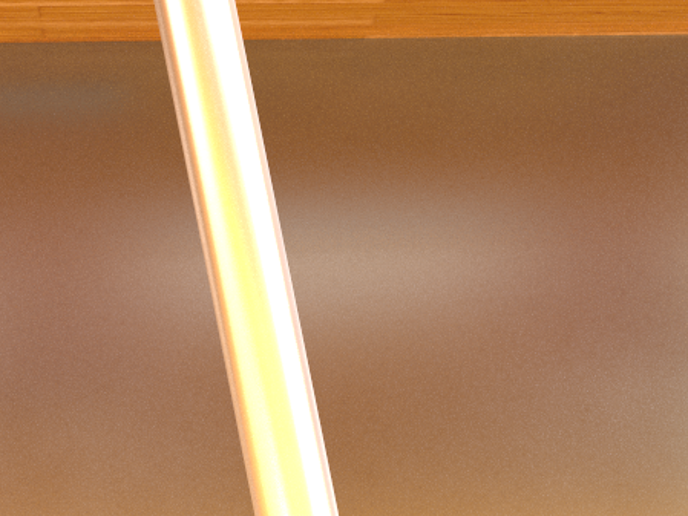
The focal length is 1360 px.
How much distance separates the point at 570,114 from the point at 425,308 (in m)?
0.19

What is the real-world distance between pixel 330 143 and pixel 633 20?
248 mm

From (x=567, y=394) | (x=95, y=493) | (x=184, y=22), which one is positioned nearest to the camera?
(x=184, y=22)

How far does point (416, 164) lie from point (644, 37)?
213 mm

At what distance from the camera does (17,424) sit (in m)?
0.95

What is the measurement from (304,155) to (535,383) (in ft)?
0.78

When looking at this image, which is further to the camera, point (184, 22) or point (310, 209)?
point (310, 209)

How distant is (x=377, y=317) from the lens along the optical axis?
3.28 ft

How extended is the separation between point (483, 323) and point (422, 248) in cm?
7

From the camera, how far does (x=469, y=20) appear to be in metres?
1.01

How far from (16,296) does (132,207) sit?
105mm

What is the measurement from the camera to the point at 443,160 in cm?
103

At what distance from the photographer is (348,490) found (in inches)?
38.5

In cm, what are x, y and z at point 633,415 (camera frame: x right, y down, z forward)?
(21, 12, 102)

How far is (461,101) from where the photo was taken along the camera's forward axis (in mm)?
1037

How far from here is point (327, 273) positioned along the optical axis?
1.00 meters

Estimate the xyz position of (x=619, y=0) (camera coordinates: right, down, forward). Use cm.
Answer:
(20, -19, 98)

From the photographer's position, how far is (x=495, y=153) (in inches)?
40.7

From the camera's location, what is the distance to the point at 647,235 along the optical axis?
1043 mm

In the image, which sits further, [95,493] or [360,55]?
[360,55]

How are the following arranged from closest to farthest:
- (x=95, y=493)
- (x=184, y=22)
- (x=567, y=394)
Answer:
(x=184, y=22), (x=95, y=493), (x=567, y=394)

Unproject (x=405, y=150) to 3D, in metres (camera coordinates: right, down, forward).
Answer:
(0.05, -0.08, 1.02)
